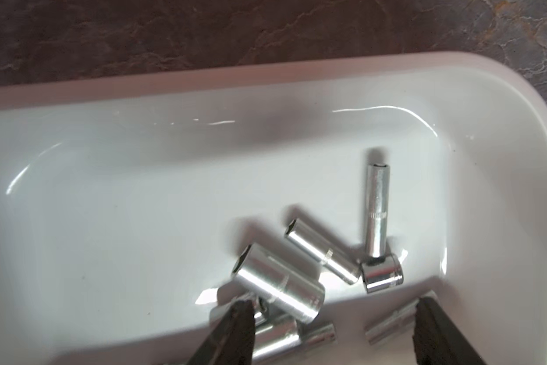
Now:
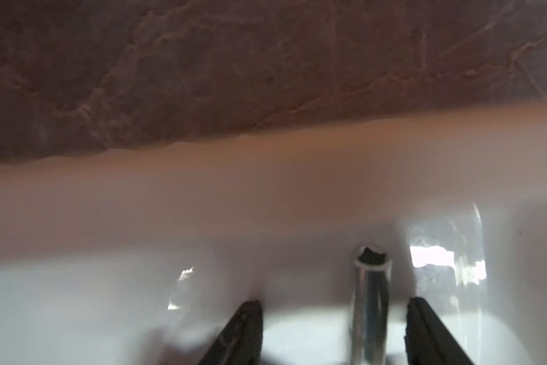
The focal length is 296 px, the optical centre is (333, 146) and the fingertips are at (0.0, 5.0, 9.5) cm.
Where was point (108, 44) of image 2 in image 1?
[240, 47]
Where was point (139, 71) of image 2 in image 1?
[255, 61]
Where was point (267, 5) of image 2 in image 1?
[325, 30]
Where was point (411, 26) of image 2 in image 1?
[397, 44]
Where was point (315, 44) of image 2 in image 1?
[349, 51]
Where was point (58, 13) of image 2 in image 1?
[215, 29]
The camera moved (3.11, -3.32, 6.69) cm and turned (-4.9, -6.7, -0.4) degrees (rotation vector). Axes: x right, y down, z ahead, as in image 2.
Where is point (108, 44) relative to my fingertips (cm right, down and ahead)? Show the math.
Same point in image 1: (240, 47)
Lens distortion: small
Without the rotation = (240, 47) rotated by (4.9, 6.7, 0.4) degrees = (275, 21)
Disparity in x = 275 - 108 = 167 px
Pixels from centre = 275 - 333 = -58 px
Depth = (focal length * move right - pixels from centre * move ahead) / disparity = (296 * 3.11 - (-58) * 6.69) / 167 = (920.56 - (-388.02)) / 167 = 1308.58 / 167 = 7.8 cm
Right of the camera ≈ -6.0 cm
Down from the camera ≈ -2.5 cm
Offset = (right, down, depth) - fingertips = (-6.0, -2.5, 7.8) - (0.0, 5.0, 9.5) = (-6.0, -7.5, -1.7) cm
Would closing now pinch that exact spot? no
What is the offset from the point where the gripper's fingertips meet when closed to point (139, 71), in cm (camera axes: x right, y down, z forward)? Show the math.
Same point in image 1: (255, 61)
Lens distortion: small
Without the rotation = (255, 61) rotated by (4.9, 6.7, 0.4) degrees = (290, 35)
Disparity in x = 290 - 139 = 151 px
Pixels from centre = 290 - 333 = -43 px
Depth = (focal length * move right - pixels from centre * move ahead) / disparity = (296 * 3.11 - (-43) * 6.69) / 151 = (920.56 - (-287.67)) / 151 = 1208.23 / 151 = 8.0 cm
Right of the camera = (x - centre x) * depth / focal length = (139 - 333) * 8.0 / 296 = -5.2 cm
Down from the camera = (y - centre y) * depth / focal length = (71 - 146) * 8.0 / 296 = -2.0 cm
Offset = (right, down, depth) - fingertips = (-5.2, -2.0, 8.0) - (0.0, 5.0, 9.5) = (-5.2, -7.0, -1.5) cm
Would closing now pinch that exact spot? no
